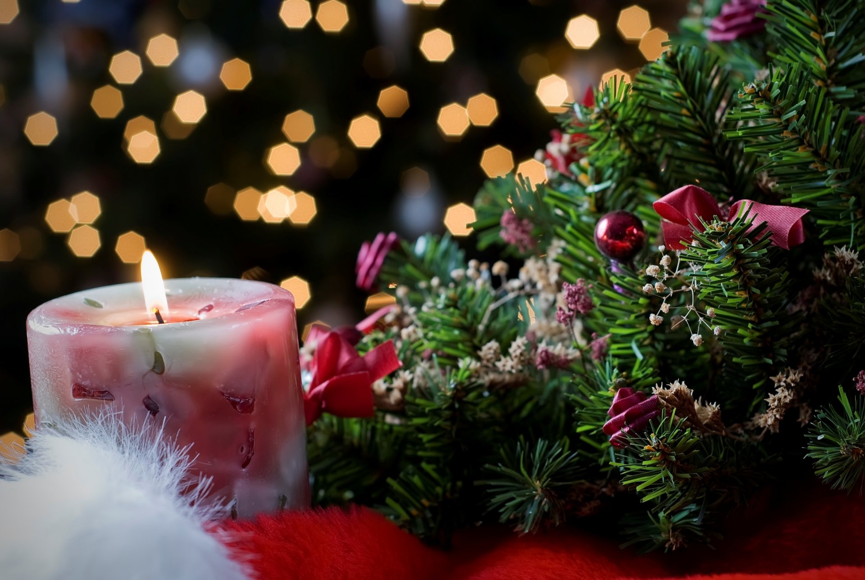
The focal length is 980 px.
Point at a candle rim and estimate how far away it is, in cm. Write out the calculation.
Position in the image: (68, 302)
Edges: (27, 318), (292, 294)
Apparent size = sqrt((292 - 27)^2 + (318 - 294)^2) = 266 px
Real size: about 8.0 cm
Distance from the camera = focal length * real size / apparent size = 980 * 8.0 / 266 = 29.5 cm
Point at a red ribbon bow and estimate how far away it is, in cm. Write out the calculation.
Position in the image: (706, 208)
Edges: (652, 206), (801, 223)
Apparent size = sqrt((801 - 652)^2 + (223 - 206)^2) = 150 px
Real size: about 4.2 cm
Distance from the camera = focal length * real size / apparent size = 980 * 4.2 / 150 = 27.4 cm
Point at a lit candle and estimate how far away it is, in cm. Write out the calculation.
Position in the image: (185, 374)
Edges: (40, 306), (304, 434)
Apparent size = sqrt((304 - 40)^2 + (434 - 306)^2) = 293 px
Real size: about 8.3 cm
Distance from the camera = focal length * real size / apparent size = 980 * 8.3 / 293 = 27.8 cm
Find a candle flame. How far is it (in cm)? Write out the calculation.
Position in the image: (153, 287)
Edges: (146, 250), (157, 320)
Apparent size = sqrt((157 - 146)^2 + (320 - 250)^2) = 71 px
Real size: about 2.2 cm
Distance from the camera = focal length * real size / apparent size = 980 * 2.2 / 71 = 30.4 cm
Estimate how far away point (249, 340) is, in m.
0.277
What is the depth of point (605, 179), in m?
0.333
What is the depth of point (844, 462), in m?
0.264
